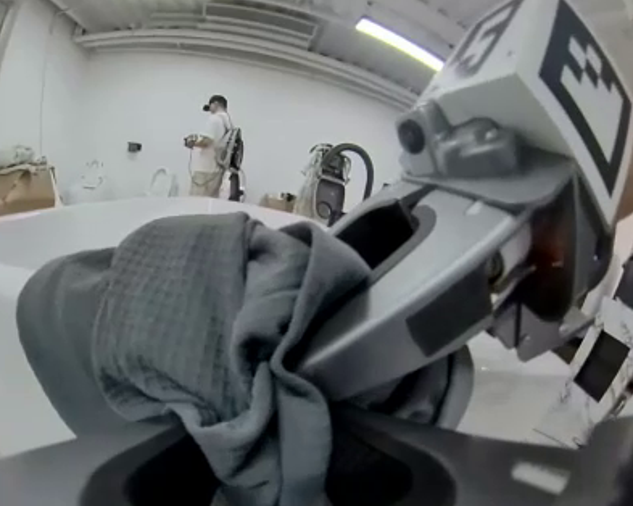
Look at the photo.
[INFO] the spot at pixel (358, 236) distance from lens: 0.5ft.
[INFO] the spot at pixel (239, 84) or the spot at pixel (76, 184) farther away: The spot at pixel (239, 84).
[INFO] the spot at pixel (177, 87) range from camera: 8.6ft.
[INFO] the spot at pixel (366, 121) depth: 11.5ft.
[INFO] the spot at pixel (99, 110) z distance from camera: 7.6ft.
